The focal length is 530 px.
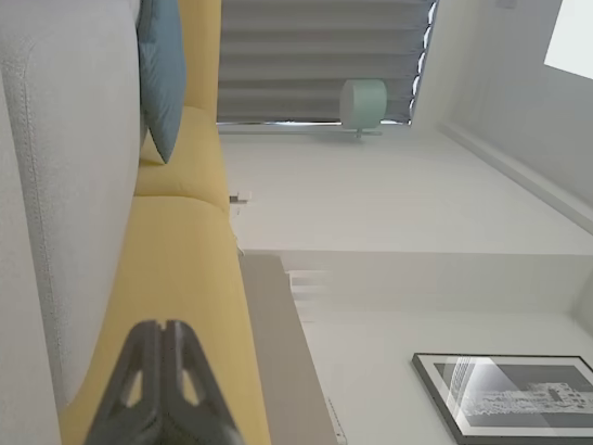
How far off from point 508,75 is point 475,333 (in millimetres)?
1868

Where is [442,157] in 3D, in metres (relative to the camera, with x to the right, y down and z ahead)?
(0.832, -0.367, 3.511)

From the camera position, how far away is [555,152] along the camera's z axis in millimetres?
3102

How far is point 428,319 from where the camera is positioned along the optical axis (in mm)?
2322

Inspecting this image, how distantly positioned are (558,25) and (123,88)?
102.13 inches

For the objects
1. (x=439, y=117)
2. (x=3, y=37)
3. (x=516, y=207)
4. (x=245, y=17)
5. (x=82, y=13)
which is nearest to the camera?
(x=3, y=37)

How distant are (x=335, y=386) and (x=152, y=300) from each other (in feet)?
3.02

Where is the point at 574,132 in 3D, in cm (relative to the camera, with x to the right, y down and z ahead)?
(130.0, -41.4, 299.8)

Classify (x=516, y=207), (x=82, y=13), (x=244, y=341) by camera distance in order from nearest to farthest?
(x=82, y=13) → (x=244, y=341) → (x=516, y=207)

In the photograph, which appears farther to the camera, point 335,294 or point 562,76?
point 562,76

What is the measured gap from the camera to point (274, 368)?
1476 millimetres

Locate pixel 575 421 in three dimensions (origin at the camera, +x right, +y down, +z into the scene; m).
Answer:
(0.854, 0.626, 1.817)

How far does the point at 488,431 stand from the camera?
171.5 centimetres

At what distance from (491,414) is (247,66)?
277.8cm

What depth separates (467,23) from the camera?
3.91 metres

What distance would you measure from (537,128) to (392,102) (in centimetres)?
109.8

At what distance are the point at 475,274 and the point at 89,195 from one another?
1.92m

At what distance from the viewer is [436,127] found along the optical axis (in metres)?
4.16

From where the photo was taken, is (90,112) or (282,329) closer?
(90,112)

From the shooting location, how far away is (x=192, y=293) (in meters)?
1.21

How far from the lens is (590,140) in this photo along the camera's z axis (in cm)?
288.7

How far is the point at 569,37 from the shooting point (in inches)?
117.48
